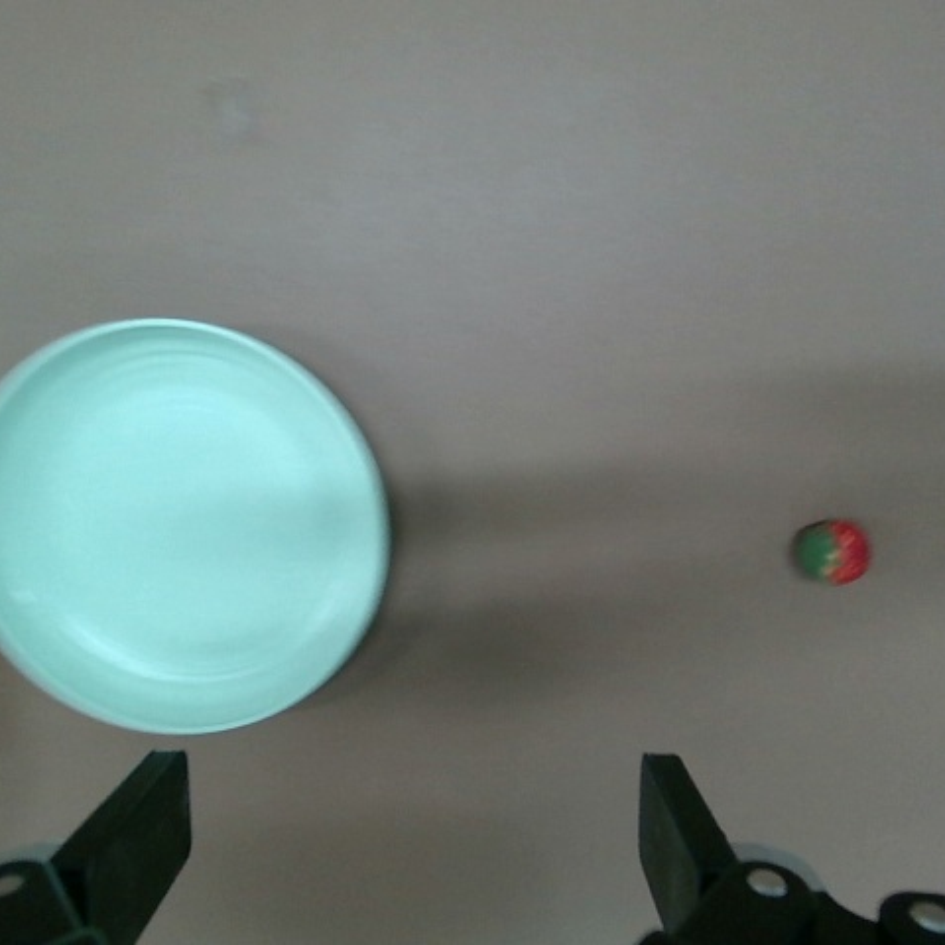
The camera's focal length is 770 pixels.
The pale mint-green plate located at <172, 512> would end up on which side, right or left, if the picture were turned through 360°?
left
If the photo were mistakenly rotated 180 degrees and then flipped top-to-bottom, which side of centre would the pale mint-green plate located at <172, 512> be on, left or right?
right
